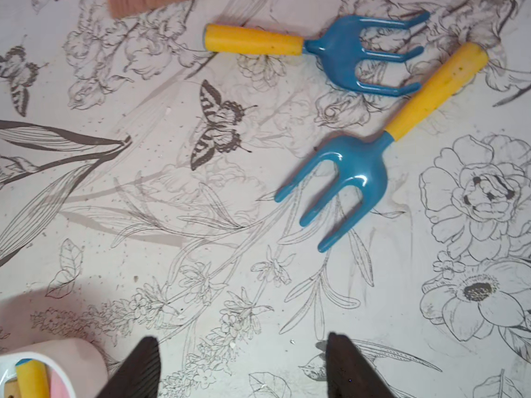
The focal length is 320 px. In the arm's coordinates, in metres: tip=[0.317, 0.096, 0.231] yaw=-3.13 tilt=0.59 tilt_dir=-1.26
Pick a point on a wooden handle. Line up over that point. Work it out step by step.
Wooden handle: pixel (468, 60)
Going straight down, the gripper lands at: (289, 253)
Error right in the picture ≈ 0.157 m
Error up in the picture ≈ 0.162 m
Picture right, in the arm's axes = (cos(yaw), sin(yaw)) = (cos(-3.13), sin(-3.13)) = (-1.000, -0.012)
Picture up, in the arm's axes = (-sin(yaw), cos(yaw)) = (0.012, -1.000)
Move = error right × picture right + error up × picture up = 0.157 × (-1.000, -0.012) + 0.162 × (0.012, -1.000) = (-0.155, -0.164) m
Goal = tip + move = (0.317, 0.096) + (-0.155, -0.164) = (0.162, -0.068) m
Length of the move = √((-0.155)² + (-0.164)²) = 0.226 m
Lined up already (within 0.02 m)? 0.226 ≥ 0.02, so no
